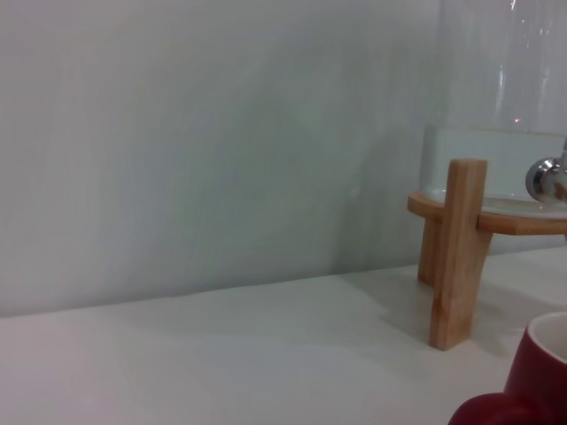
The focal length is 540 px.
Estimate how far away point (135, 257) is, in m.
0.47
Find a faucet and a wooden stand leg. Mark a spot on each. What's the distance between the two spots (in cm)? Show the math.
Faucet: pixel (546, 177), depth ≈ 37.7 cm
Wooden stand leg: pixel (463, 245), depth ≈ 39.3 cm
Gap in the image plane ≈ 7.0 cm
Depth gap = 39.3 - 37.7 = 1.6 cm
Total distance = √(gap in the image plane² + depth gap²) = √(7.0² + 1.6²) = 7.2 cm
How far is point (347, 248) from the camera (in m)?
0.58
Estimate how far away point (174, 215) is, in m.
0.47
